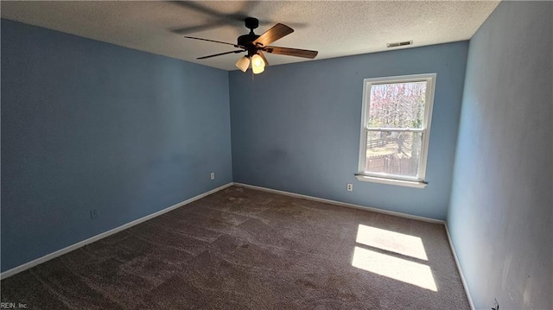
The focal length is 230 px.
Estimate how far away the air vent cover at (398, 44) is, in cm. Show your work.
Opposite edges: (386, 45), (413, 42)
Physical span ≈ 33.4 cm
Apparent span = √((413 − 386)² + (45 − 42)²) = 27 px
Distance = focal length × physical span / apparent span = 230 × 33.4 / 27 = 284.5 cm
